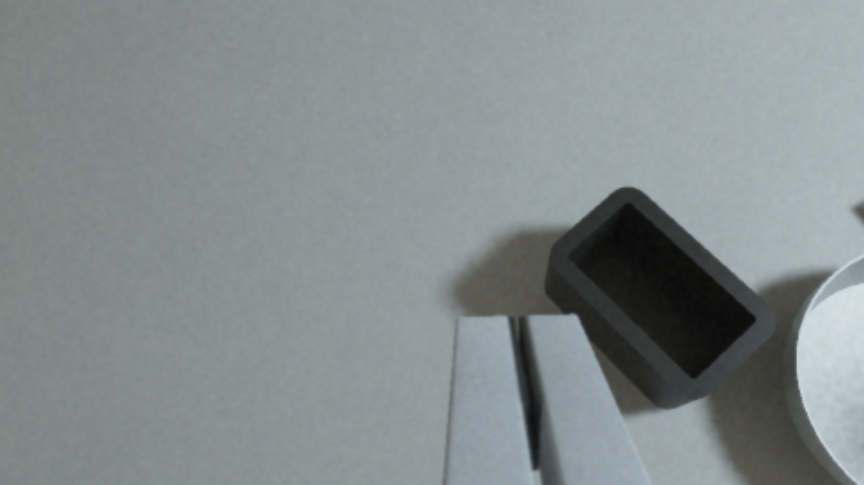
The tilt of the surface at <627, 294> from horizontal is 0°.
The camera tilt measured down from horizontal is 68°.
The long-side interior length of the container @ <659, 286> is 7.3 cm.
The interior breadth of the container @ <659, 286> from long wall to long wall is 3.8 cm.
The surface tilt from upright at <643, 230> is 0°.
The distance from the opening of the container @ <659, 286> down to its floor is 3.7 cm.
